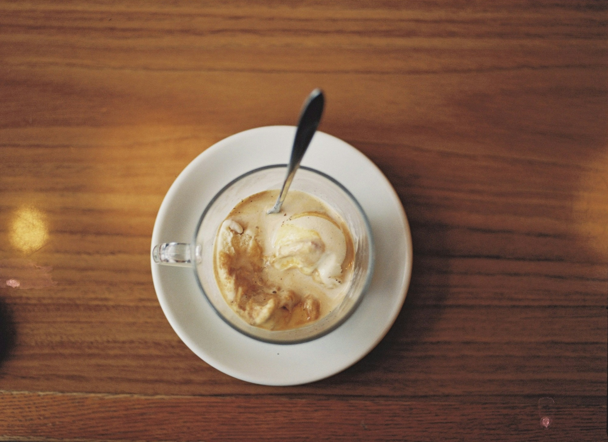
ok so the metal spoon and the white saucer, which one is further away from the camera in this shot the white saucer
How far from the camera would you say the glass mug handle at pixel column 176, row 254 is? Roughly is fine. Say it as you would aloud. thirty-two centimetres
camera to the caramel colored liquid distance pls
Roughly is fine. Say it as you would aloud. thirty-four centimetres
In this picture, how far from the camera is the spot at column 464, row 174? Roughly is fine. Say it as you would aloud. thirty-eight centimetres
For this image, determine the depth of the transparent glass mug. Roughly is fine. Say it as you would aloud. thirty-four centimetres
